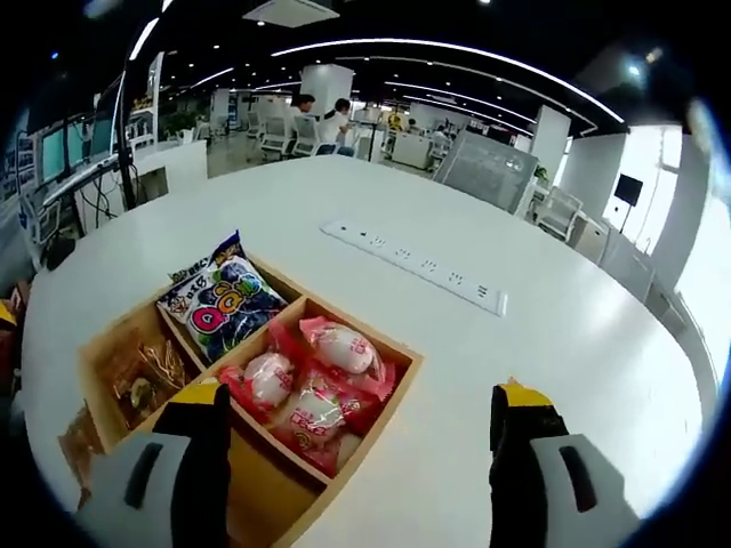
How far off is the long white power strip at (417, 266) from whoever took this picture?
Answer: 330 mm
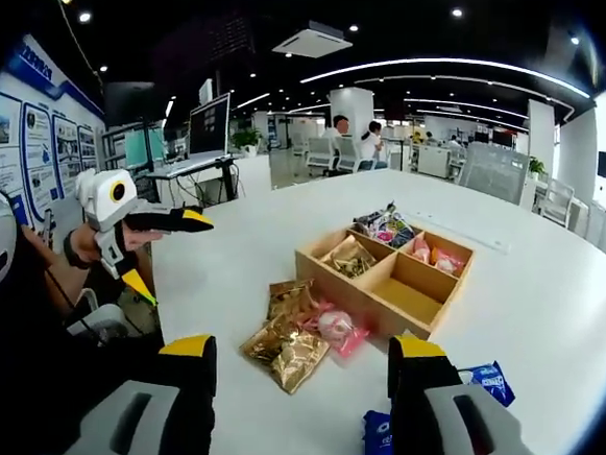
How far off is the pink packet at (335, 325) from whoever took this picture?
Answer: 207 mm
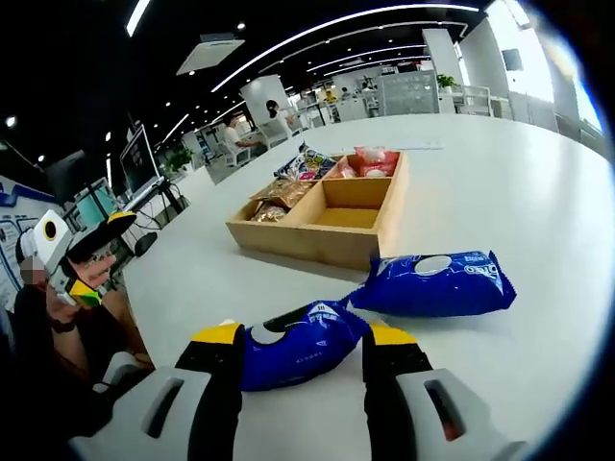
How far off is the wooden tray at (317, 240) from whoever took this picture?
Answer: 187 mm
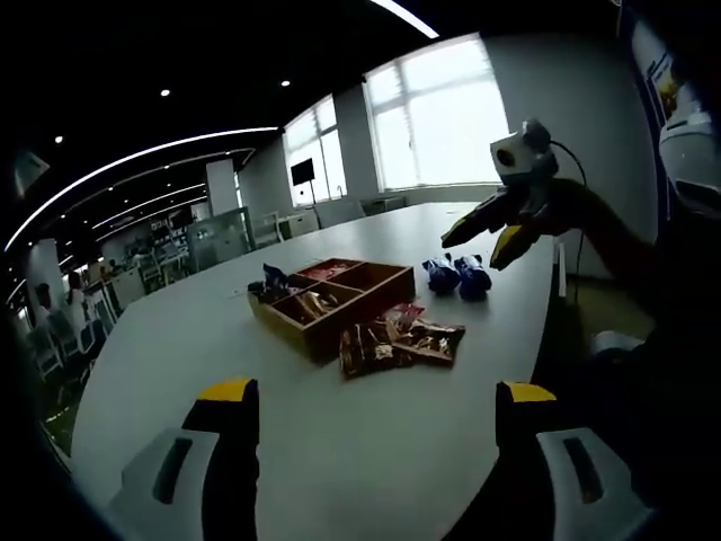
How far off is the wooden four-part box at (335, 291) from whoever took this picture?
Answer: 349 mm
